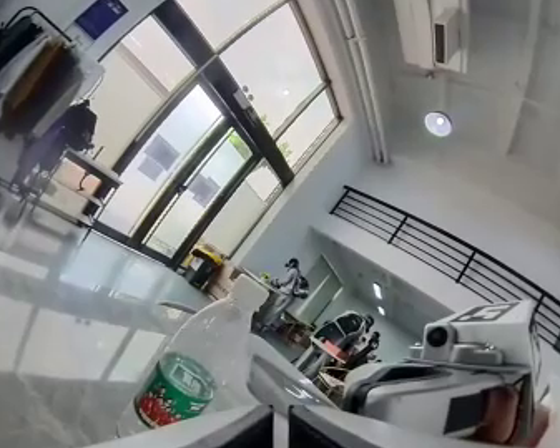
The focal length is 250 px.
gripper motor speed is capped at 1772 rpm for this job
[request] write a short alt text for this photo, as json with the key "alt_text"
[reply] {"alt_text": "tilted wide-angle view of a bright indoor space with tall windows, a black upper railing and a gripper in the foreground"}
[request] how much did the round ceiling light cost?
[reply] a photo can't show what the light cost, so i can't tell.
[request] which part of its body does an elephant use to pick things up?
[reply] an elephant uses its trunk to pick things up.
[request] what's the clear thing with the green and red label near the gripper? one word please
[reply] bottle
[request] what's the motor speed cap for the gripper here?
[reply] the gripper motor speed is capped at 1772 rpm.
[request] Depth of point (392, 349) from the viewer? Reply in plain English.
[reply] Roughly 435 centimeters from the viewpoint.
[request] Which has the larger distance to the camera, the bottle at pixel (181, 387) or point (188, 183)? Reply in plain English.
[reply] Point (188, 183) is farther.
